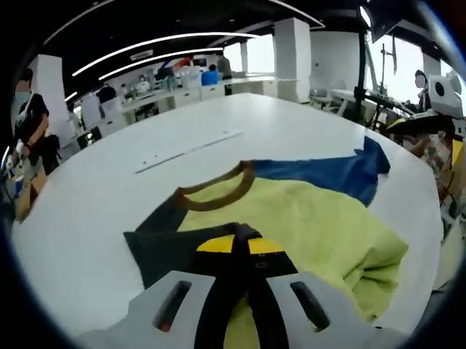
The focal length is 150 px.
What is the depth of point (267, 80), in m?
2.440
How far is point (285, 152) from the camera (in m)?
0.314
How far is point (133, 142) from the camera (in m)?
0.448
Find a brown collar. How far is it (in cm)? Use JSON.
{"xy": [245, 166], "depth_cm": 26.4}
